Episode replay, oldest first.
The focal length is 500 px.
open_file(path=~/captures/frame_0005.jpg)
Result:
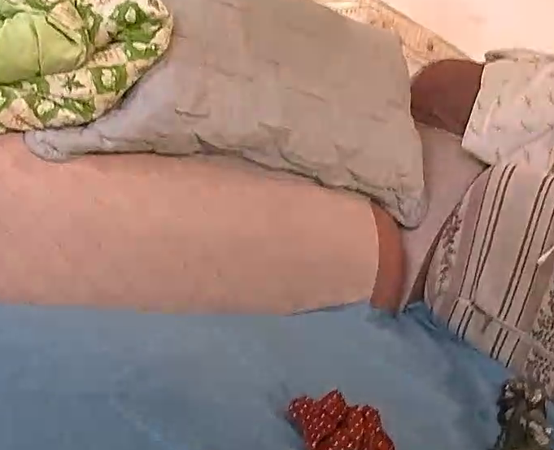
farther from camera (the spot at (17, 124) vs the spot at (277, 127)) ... spot at (277, 127)
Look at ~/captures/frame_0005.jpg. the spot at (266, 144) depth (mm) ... 702
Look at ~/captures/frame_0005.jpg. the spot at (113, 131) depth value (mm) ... 574
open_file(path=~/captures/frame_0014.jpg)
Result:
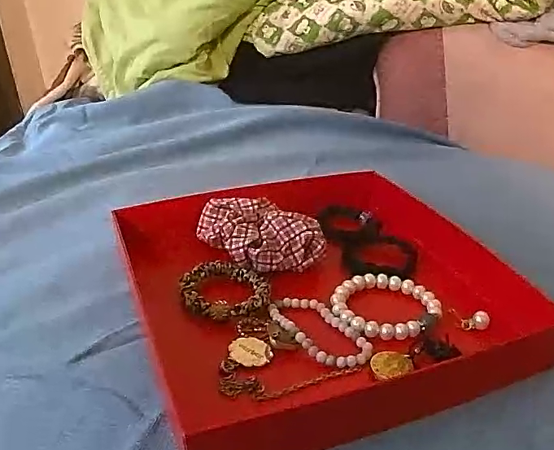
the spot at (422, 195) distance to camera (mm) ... 501
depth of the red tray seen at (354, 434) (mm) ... 221
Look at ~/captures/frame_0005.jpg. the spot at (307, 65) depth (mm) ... 786
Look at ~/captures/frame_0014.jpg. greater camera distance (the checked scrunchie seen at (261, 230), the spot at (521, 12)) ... spot at (521, 12)
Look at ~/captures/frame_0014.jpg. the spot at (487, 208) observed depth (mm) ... 481
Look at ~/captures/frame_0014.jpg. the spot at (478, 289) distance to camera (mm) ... 340
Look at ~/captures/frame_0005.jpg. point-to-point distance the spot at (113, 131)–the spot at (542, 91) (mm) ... 738
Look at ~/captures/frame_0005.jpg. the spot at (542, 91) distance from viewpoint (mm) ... 811
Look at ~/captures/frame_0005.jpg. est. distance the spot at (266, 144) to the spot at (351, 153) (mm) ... 164
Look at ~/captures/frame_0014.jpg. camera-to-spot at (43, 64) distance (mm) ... 1180
